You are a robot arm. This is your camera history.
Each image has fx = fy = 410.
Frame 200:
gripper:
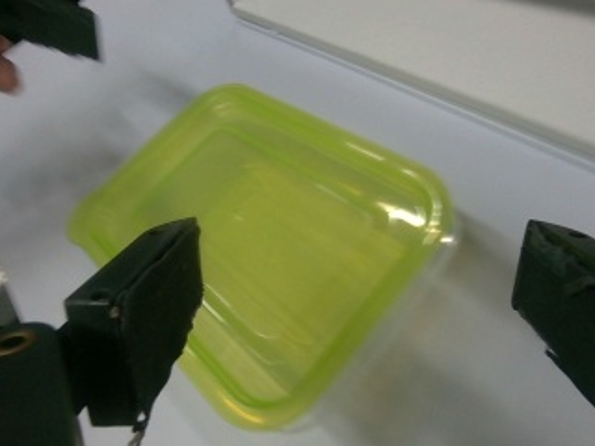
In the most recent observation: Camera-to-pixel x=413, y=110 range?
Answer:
231 mm
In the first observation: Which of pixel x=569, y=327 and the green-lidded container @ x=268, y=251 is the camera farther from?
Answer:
The green-lidded container @ x=268, y=251
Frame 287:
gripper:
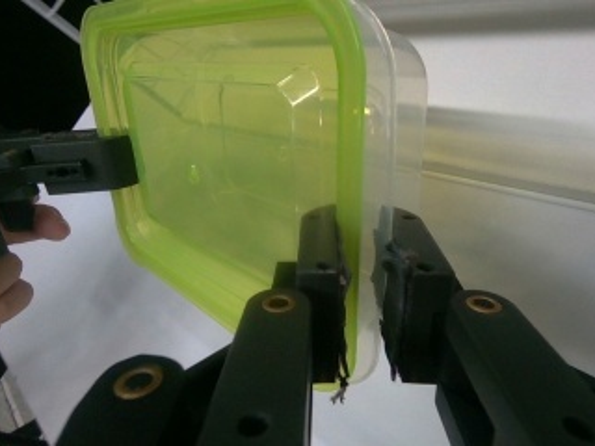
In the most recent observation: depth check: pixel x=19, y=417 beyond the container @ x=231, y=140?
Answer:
Yes
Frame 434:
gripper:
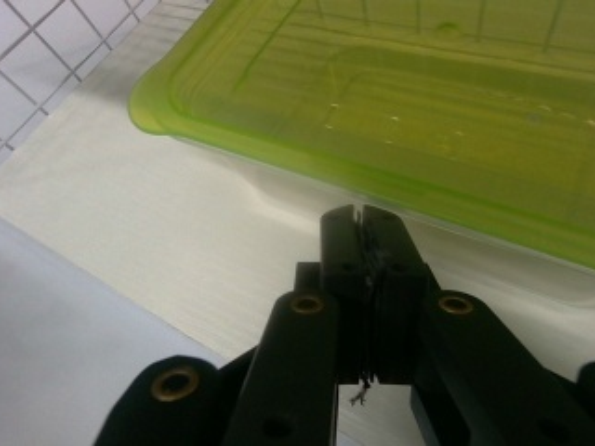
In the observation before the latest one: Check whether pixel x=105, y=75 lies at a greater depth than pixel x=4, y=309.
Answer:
No
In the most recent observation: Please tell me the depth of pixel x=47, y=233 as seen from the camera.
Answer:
174 mm
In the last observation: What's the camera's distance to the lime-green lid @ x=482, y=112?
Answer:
147 mm
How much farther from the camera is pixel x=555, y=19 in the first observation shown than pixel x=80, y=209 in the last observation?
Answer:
37 mm
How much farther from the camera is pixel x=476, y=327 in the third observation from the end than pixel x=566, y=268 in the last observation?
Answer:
49 mm
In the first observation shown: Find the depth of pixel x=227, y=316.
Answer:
201 mm
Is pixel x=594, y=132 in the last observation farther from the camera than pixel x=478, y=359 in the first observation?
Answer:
No
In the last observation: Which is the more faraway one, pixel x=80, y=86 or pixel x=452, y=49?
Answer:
Pixel x=80, y=86
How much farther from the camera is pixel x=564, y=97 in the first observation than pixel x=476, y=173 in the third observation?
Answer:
53 mm
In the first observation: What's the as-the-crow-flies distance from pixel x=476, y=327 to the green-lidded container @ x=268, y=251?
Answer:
106 mm
